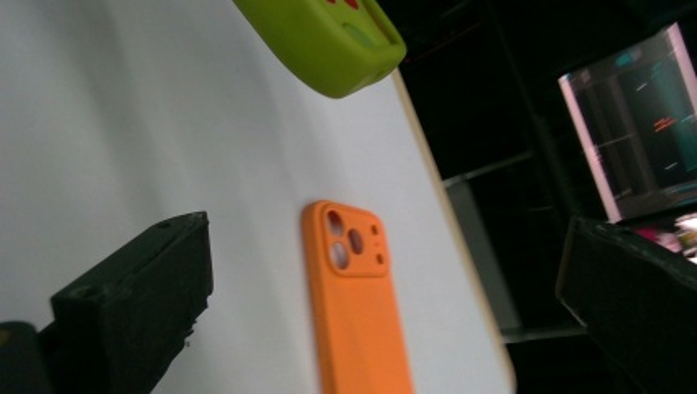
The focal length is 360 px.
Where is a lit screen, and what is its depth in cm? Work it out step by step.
Location: (641, 123)
Edge pixels: (618, 53), (673, 208)
Apparent span = sqrt((673 - 618)^2 + (208 - 53)^2) = 164 px
Actual span: about 56.6 cm
Distance = focal length * actual span / apparent span = 360 * 56.6 / 164 = 124.2 cm
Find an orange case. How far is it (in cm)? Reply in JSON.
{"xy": [357, 314], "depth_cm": 22.3}
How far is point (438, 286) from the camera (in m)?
0.35
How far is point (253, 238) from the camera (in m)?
0.18
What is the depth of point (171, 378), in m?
0.13
